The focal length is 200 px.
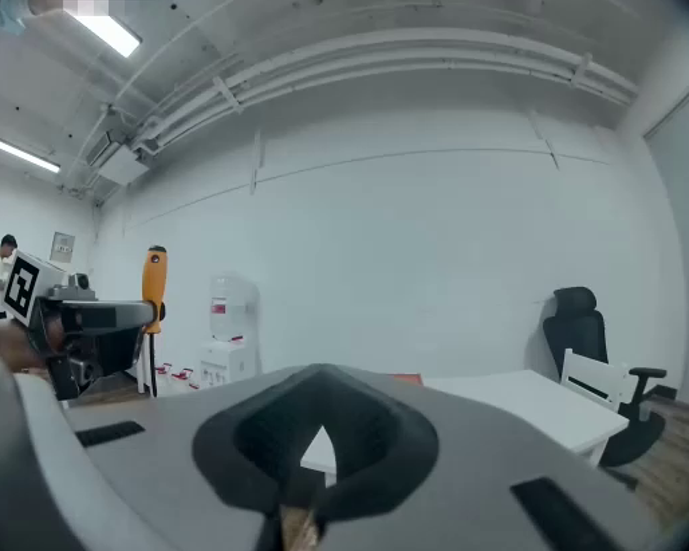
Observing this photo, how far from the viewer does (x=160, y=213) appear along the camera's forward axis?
1.851 metres

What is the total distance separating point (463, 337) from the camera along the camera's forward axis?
109.0 cm

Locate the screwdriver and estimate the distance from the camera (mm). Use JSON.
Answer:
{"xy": [150, 276], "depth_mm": 164}

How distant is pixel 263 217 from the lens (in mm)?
1472

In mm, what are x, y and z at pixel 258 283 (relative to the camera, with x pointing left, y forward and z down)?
(635, 1412, 64)

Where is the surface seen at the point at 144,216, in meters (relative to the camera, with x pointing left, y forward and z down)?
(2.732, 1.955, -0.774)

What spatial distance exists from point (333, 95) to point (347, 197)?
1184mm

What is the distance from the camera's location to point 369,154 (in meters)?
1.352

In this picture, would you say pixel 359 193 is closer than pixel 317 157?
Yes

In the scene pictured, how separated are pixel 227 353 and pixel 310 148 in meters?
1.640

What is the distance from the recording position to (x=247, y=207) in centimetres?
152.4

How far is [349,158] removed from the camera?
4.532 ft

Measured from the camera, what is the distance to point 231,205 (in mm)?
1572

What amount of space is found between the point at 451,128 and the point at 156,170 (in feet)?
12.271

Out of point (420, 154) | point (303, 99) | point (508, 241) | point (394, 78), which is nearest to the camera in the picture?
point (508, 241)

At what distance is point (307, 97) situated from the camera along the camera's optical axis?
5.190 ft

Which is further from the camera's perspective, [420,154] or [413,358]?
[420,154]

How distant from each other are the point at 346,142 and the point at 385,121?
37.3 cm
